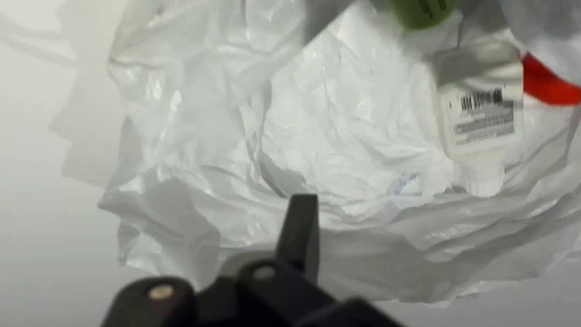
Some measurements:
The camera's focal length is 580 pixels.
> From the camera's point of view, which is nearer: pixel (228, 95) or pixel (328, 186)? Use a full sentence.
Comparing pixel (228, 95) and pixel (328, 186), the smaller distance from the camera belongs to pixel (228, 95).
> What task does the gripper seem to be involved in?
It seems to be putting items into a plastic bag or taking them out.
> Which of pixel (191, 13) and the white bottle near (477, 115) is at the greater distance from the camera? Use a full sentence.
Comparing the white bottle near (477, 115) and pixel (191, 13), the more distant object is the white bottle near (477, 115).
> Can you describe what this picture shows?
A dark gripper is over a crumpled white plastic bag with a white bottle, a green item and something red on or in it, all on a pale surface.
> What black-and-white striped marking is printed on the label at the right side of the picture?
a barcode
